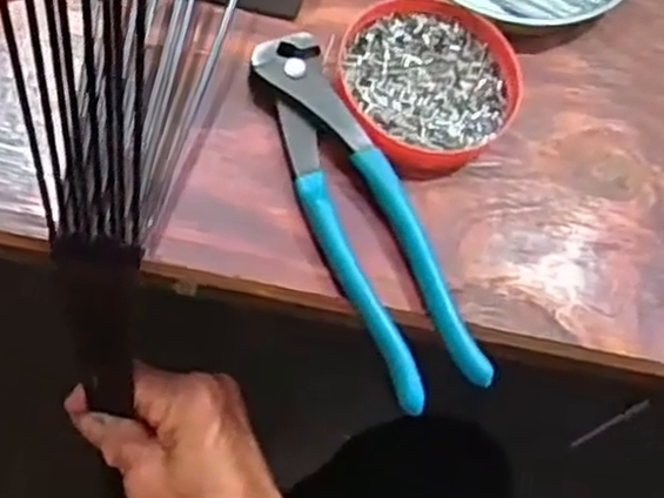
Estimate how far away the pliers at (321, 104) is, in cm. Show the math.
Opposite edges: (263, 41), (424, 403)
Physical span across the view: about 16.4 cm
Span in the image = sqrt((424 - 263)^2 + (403 - 41)^2) = 396 px
Focal length: about 880 px
Distance from the camera = focal length * physical span / span in the image = 880 * 16.4 / 396 = 36.4 cm
